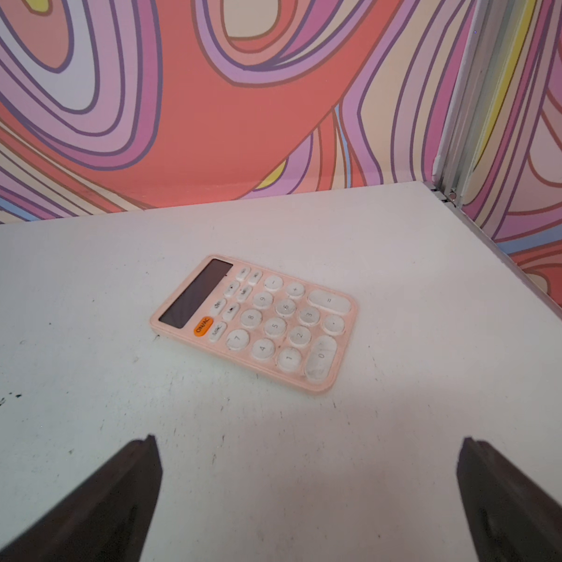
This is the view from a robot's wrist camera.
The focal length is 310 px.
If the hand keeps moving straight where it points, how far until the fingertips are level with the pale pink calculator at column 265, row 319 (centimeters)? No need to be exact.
about 14 centimeters
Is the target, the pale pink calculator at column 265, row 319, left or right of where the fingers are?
left
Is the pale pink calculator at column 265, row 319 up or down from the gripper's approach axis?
down
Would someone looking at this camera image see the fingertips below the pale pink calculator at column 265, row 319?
yes
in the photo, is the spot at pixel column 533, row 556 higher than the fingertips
no
